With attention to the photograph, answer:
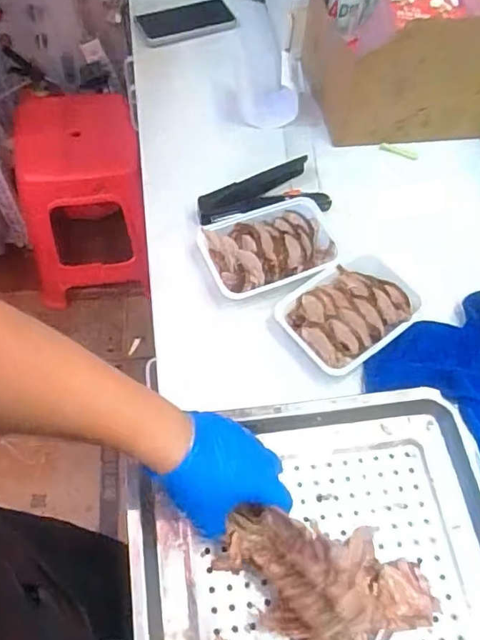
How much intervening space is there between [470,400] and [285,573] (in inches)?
10.09

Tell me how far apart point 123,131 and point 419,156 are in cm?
74.9

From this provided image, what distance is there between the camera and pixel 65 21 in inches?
51.38

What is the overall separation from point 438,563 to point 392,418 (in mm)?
138

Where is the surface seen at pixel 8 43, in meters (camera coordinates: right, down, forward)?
(-0.586, -0.697, 1.335)

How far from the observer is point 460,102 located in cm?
73.8

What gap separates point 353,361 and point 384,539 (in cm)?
18.7

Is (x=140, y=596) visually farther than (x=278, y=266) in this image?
No

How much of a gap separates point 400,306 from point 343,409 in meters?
0.164

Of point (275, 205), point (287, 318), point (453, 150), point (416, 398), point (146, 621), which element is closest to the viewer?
point (146, 621)

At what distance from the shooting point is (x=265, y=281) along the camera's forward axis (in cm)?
64.8

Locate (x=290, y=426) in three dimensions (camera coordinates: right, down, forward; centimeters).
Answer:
(5.1, 10.9, 53.8)

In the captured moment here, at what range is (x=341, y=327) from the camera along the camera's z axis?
0.610 m

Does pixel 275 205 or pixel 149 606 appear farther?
pixel 275 205

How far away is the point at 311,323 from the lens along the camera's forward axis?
2.016ft

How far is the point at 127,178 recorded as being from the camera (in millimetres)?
1200

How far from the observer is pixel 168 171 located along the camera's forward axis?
0.771 m

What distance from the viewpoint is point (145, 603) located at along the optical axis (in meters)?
0.456

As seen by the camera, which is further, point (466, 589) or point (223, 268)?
point (223, 268)

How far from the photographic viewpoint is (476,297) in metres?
0.640

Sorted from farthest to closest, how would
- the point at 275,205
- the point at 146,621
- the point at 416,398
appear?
the point at 275,205 → the point at 416,398 → the point at 146,621

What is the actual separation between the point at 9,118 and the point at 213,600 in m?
1.356

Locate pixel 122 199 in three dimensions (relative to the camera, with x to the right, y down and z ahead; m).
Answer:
(-0.272, -0.276, 1.221)
